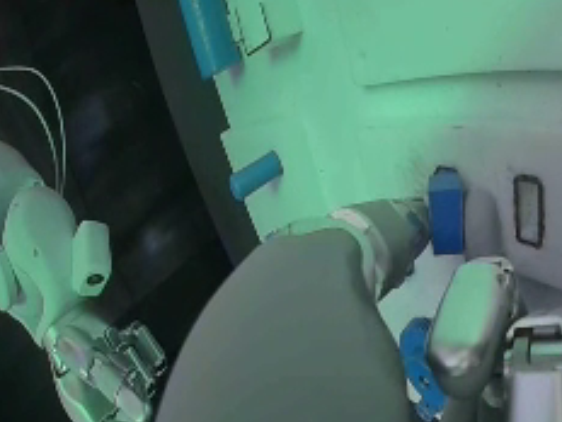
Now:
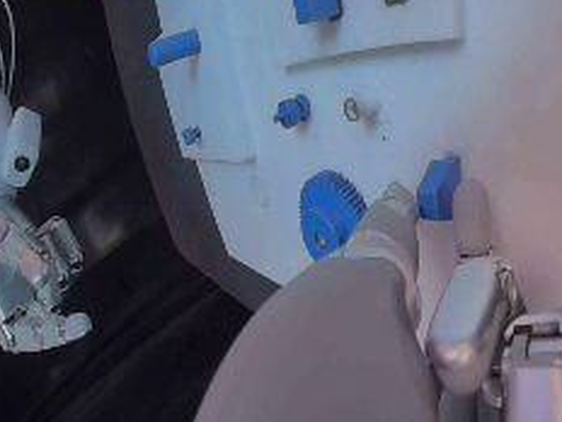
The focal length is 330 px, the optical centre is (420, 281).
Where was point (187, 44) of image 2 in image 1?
[267, 170]
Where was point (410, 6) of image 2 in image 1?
[544, 254]
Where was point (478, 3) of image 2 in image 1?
out of view
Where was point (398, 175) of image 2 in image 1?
hidden
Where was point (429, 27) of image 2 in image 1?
out of view
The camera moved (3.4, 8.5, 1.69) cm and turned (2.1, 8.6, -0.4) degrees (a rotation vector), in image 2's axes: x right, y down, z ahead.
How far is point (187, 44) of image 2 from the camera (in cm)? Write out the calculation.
In image 1: (267, 170)
Lens distortion: too large to triangulate
Depth ≈ 19.0 cm
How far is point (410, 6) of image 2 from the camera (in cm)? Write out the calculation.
In image 1: (544, 254)
Lens distortion: too large to triangulate
Depth ≈ 11.5 cm
